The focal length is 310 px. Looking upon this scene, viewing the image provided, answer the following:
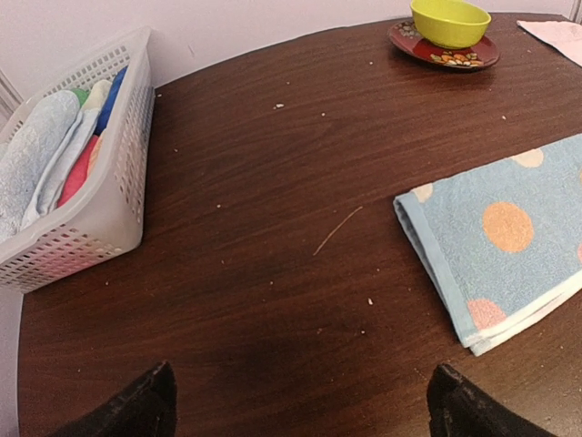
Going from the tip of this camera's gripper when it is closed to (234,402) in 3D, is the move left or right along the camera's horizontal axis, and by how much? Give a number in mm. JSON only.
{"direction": "left", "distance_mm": 44}

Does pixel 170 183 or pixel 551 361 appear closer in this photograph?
pixel 551 361

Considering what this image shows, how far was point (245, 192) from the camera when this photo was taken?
0.879 feet

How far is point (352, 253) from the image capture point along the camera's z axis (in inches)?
8.66

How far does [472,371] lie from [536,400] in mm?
55

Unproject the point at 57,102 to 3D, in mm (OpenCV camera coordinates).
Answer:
(-248, -128, 229)

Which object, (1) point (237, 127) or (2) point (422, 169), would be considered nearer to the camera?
(2) point (422, 169)

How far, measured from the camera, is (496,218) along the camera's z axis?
202 millimetres

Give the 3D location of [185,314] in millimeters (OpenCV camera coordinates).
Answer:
(-86, 66, 217)

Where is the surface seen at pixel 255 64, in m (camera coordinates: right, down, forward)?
(-0.061, -0.233, 0.393)

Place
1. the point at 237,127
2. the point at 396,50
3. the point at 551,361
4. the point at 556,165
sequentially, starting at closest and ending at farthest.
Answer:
1. the point at 551,361
2. the point at 556,165
3. the point at 237,127
4. the point at 396,50

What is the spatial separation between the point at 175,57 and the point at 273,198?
12.59 inches

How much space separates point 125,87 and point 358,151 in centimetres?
21.8

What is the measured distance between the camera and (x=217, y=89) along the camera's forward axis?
37.3 cm

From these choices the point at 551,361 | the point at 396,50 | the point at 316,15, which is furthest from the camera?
the point at 316,15

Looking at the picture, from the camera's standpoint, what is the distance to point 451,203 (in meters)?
0.215

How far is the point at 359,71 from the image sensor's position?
1.119 feet

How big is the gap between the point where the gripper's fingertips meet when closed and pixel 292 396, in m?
0.098

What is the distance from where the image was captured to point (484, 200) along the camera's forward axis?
0.695 feet

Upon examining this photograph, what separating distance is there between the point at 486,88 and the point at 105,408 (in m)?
0.421

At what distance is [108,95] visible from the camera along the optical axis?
0.322 m

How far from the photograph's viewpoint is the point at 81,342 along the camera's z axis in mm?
215

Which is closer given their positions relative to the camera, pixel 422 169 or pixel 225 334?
pixel 225 334

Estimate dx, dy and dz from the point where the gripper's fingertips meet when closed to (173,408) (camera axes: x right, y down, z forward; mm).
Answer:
(-46, 11, -3)

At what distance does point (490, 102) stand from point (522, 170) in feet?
0.371

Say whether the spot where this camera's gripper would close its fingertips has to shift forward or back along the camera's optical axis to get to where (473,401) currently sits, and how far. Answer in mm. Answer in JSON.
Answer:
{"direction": "back", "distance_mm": 28}

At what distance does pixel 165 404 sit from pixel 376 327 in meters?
0.143
